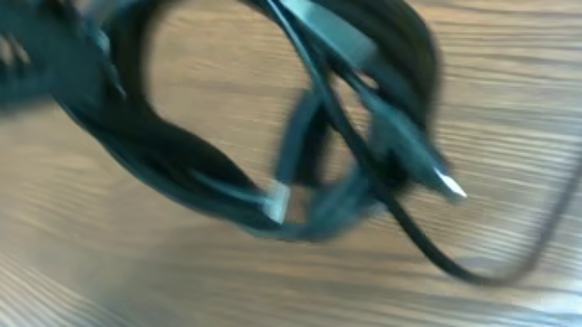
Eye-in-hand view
Need depth of point (347,282) from the camera. A rough figure will do. Reply in plain English.

Roughly 0.38 m.

I'm trying to figure out if point (529,166) or point (20,49) is closer to the camera. Which? Reply in plain English.

Point (20,49), I think.

Which is the more distant of point (453,60) and point (8,58)? Reply in plain English.

Probably point (453,60).

Work out how far point (225,144) is from the camera's viewpoint. A rough figure will do. Reply in plain English.

0.47 m, roughly.

